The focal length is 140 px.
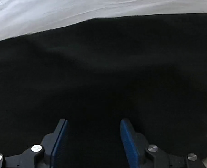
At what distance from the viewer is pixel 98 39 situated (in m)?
0.16

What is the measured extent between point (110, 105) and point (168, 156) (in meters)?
0.07

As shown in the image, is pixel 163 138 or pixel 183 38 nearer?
pixel 163 138

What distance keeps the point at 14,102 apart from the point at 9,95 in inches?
0.62

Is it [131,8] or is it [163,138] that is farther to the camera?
[131,8]

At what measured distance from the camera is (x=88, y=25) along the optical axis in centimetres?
17.5

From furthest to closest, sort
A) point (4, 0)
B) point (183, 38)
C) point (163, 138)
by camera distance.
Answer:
point (4, 0), point (183, 38), point (163, 138)

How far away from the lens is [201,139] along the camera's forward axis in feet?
0.33

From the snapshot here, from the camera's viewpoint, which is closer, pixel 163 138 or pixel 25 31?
pixel 163 138

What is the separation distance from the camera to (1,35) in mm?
213

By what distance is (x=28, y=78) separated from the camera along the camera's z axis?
154mm

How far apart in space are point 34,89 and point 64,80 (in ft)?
0.13

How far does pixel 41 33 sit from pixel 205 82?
218 mm

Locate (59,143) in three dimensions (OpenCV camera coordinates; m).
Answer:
(-0.029, 0.040, 0.086)

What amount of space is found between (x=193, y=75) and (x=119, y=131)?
0.308 feet

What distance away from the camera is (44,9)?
21.9 cm

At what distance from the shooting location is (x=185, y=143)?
0.337ft

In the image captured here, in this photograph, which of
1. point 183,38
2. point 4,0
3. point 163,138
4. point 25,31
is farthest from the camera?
point 4,0

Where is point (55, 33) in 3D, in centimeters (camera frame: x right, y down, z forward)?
(-6.5, -7.0, 17.8)

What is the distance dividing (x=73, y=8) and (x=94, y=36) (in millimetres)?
80

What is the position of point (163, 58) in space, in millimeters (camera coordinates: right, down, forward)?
(63, -27, 139)

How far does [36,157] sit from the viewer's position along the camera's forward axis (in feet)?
0.21

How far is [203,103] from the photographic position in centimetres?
11.3
